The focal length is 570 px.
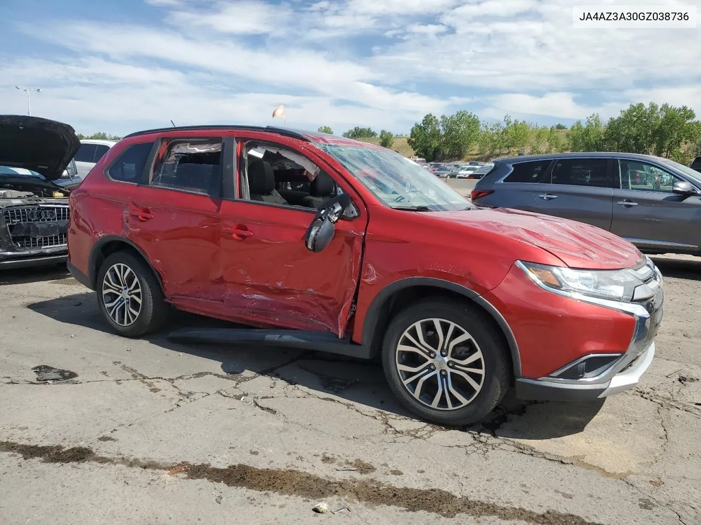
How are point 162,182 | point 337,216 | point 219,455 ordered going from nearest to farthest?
point 219,455, point 337,216, point 162,182

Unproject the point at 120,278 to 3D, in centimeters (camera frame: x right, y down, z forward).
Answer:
(-203, 14, 500)

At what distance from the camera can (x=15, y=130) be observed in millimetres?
7191

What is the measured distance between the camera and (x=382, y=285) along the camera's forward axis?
140 inches

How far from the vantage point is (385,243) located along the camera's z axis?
3.58 meters

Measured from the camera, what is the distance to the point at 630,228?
8.17 meters

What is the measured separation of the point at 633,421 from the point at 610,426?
0.18 meters

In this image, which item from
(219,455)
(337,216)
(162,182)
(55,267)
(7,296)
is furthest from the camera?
(55,267)

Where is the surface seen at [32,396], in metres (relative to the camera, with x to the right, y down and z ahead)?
(-2.16, 0.91, 3.85)

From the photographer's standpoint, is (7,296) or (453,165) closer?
(7,296)

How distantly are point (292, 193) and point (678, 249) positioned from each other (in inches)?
238

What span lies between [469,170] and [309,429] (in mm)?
59492

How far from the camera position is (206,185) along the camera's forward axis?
4.55m

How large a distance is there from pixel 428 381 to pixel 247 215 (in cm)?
180

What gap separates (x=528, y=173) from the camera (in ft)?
29.3

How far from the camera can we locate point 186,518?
256 cm

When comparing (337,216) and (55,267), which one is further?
(55,267)

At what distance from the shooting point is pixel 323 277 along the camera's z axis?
3.85 meters

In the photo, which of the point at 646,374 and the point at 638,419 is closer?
the point at 638,419

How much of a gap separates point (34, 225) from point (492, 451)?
6.25m

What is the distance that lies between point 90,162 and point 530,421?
13.0m

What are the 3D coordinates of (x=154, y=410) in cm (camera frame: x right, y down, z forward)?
(-126, 95, 365)

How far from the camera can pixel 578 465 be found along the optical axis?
3.07 m
